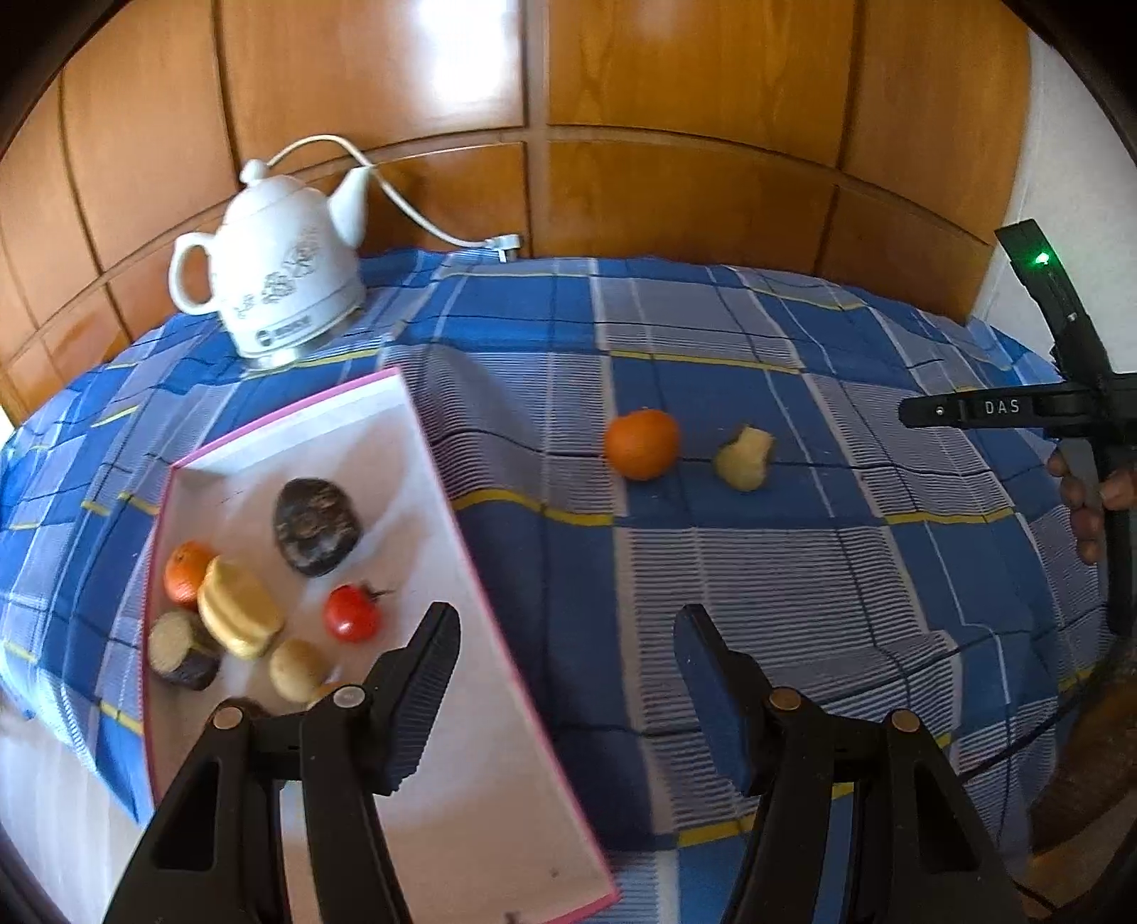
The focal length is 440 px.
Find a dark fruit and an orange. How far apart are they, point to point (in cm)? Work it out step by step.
Dark fruit: at (318, 531), depth ≈ 18.4 cm
Orange: at (641, 441), depth ≈ 22.2 cm
Difference in the image plane ≈ 16.3 cm
Depth difference = 22.2 − 18.4 = 3.8 cm
Straight-line distance = √(difference in the image plane² + depth difference²) = √(16.3² + 3.8²) = 16.7 cm
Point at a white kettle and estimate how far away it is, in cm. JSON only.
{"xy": [286, 280], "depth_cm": 28.2}
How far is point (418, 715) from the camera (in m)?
0.08
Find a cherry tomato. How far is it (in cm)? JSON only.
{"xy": [349, 610], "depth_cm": 16.2}
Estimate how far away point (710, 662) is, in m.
0.09
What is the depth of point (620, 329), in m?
0.35
